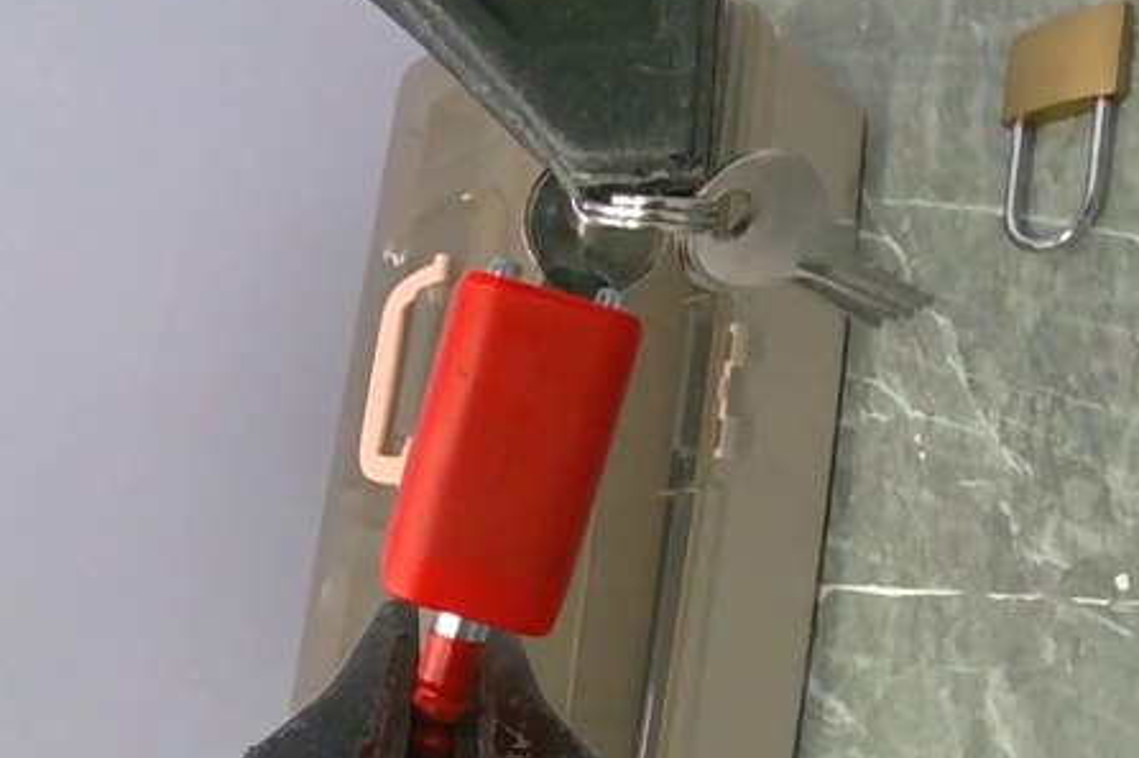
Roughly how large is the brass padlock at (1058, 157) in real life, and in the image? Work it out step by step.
True span ≈ 11.0 cm
Edges: (1048, 247), (1075, 14)
Span in the image = sqrt((1075 - 1048)^2 + (247 - 14)^2) = 235 px
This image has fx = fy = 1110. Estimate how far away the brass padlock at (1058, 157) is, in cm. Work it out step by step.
Depth = focal length * true span / span in the image = 1110 * 11.0 / 235 = 52.0 cm
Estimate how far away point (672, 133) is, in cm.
10.5
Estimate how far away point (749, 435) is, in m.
0.548
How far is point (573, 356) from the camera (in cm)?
10.0
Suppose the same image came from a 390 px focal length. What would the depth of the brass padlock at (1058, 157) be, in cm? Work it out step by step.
Depth = focal length * true span / span in the image = 390 * 11.0 / 235 = 18.3 cm
